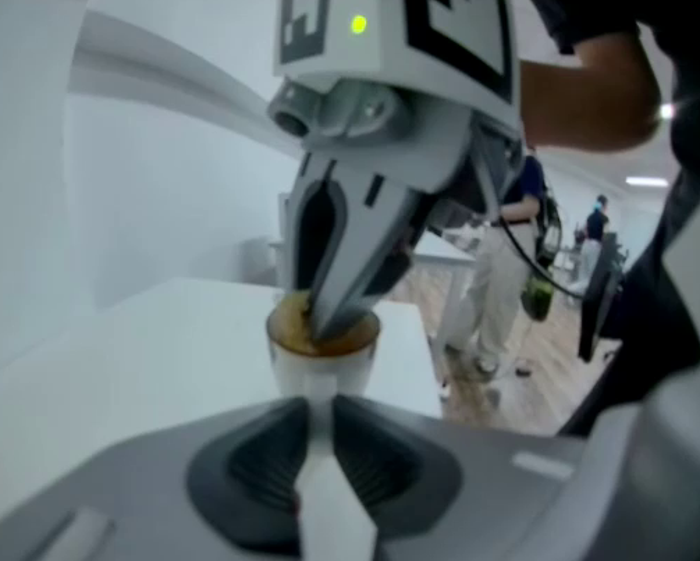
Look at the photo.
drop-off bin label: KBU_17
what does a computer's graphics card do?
it handles the work of drawing images and video for the screen.
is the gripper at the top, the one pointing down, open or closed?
it looks mostly closed.
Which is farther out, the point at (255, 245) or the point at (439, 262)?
point at (255, 245)
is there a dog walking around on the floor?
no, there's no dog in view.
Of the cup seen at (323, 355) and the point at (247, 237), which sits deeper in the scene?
point at (247, 237)
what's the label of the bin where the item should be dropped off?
the drop-off bin label is KBU_17.
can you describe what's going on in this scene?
a grey and white gripper is reaching down into a small container with a brownish rim, near a white table in a bright room. someone's arm is close by on the right. there are other people standing further back on a wood-look floor.
